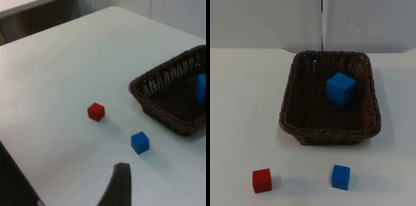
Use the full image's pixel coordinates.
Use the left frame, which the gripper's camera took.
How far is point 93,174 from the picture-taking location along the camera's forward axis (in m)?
0.494

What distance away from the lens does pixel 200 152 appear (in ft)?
1.693

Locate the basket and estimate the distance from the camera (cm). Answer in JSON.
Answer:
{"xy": [168, 118], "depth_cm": 50.9}

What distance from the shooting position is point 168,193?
1.483 feet

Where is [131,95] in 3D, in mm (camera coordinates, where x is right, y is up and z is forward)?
(72, 19, 668)

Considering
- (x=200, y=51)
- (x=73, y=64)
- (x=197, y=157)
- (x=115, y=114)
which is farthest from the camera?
(x=73, y=64)

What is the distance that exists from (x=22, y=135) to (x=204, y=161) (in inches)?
15.17

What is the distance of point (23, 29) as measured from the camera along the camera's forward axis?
1475mm

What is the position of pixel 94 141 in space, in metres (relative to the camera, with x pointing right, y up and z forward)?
(-0.017, -0.082, 0.558)

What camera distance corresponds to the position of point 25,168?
0.515 metres

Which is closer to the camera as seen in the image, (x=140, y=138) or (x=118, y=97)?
(x=140, y=138)

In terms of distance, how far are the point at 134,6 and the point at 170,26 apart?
18.9 cm

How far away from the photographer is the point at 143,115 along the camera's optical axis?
0.609 m

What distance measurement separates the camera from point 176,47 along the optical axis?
836 mm

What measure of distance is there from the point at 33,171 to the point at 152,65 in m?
0.451

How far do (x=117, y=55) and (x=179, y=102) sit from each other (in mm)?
288

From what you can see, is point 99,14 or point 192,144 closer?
point 192,144

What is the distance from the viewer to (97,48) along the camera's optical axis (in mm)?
865
